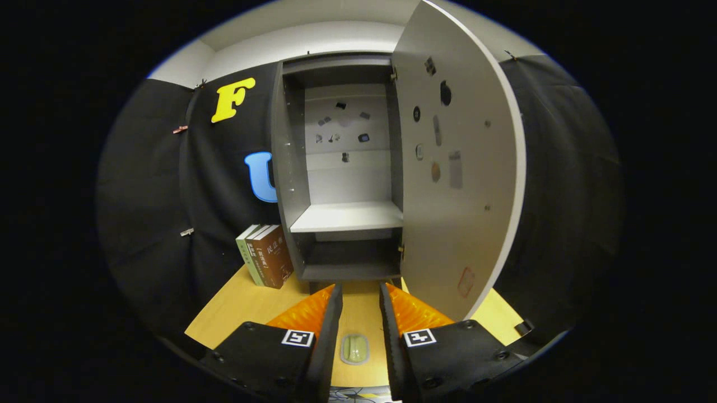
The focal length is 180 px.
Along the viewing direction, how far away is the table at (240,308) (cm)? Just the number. 48.3
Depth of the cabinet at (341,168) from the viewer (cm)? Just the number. 73.5
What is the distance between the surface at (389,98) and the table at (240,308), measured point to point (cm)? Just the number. 111.5
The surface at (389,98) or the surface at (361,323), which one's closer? surface at (361,323)
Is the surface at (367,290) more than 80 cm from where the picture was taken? No.
